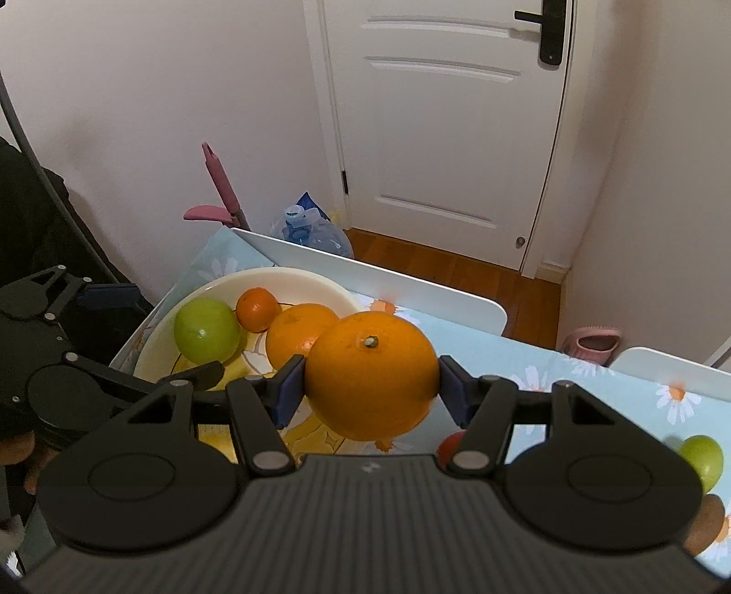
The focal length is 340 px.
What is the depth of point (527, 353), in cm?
25.1
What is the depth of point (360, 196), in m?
1.407
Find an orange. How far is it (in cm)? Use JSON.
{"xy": [371, 370], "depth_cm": 11.9}
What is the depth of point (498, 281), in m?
1.307
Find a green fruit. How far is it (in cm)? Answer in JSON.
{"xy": [206, 331], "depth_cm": 22.8}
